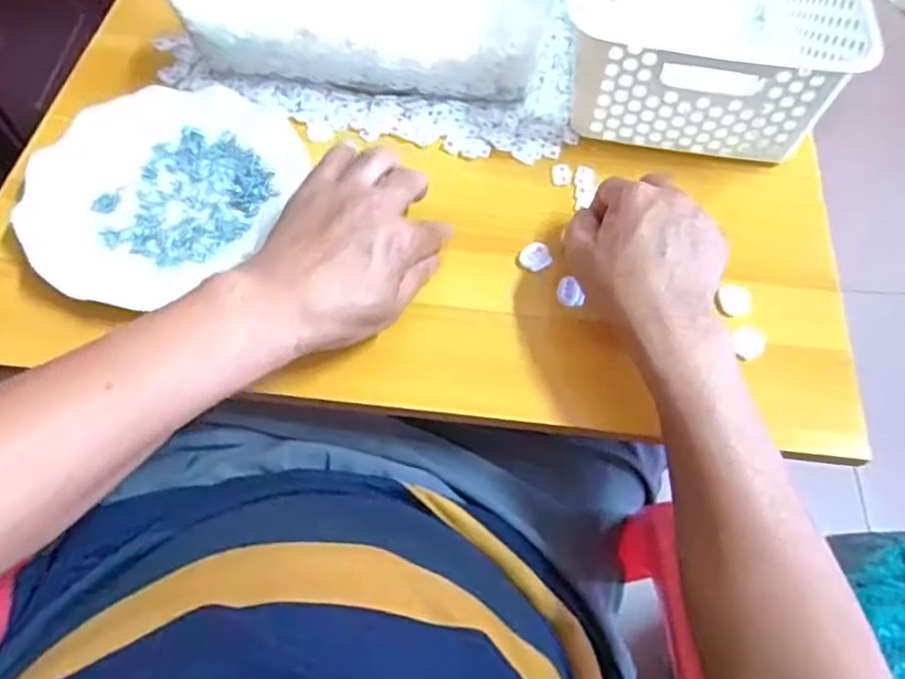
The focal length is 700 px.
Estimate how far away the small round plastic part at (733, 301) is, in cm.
47.2
